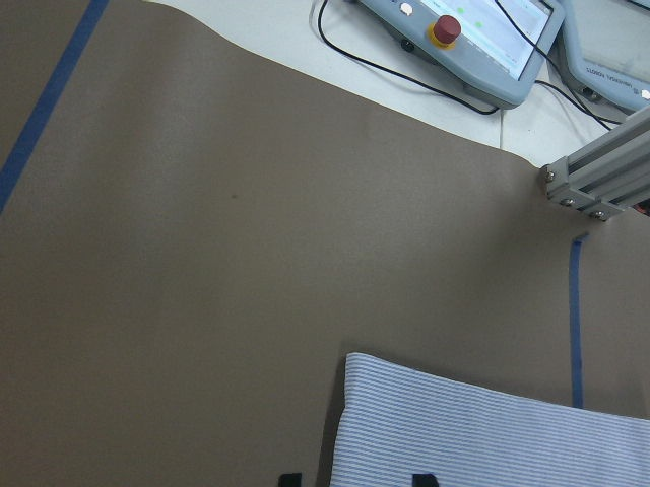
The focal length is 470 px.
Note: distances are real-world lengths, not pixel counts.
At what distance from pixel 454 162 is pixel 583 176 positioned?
99 millimetres

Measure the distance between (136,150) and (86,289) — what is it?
9.0 cm

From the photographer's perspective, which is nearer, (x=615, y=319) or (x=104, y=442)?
(x=104, y=442)

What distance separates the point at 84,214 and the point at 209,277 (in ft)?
0.25

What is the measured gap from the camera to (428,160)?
0.37 meters

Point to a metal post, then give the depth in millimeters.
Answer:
(600, 178), 362 millimeters

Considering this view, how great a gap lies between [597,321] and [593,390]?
56 millimetres

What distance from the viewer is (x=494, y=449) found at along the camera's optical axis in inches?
12.08

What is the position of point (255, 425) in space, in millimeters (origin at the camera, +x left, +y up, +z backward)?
(39, -100, -262)

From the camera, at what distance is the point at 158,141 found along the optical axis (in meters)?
0.30

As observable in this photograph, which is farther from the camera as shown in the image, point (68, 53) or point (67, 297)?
point (68, 53)

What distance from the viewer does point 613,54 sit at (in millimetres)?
647

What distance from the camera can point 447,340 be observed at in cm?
32.4

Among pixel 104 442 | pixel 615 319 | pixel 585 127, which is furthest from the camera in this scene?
pixel 585 127

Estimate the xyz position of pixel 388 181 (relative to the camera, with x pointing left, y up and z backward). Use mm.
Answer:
(-47, 48, -349)

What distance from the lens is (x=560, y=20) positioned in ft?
2.04

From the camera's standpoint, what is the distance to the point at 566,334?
14.26 inches

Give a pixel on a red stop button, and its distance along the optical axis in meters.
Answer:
(443, 30), 0.510 meters

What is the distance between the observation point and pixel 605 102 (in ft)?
2.09
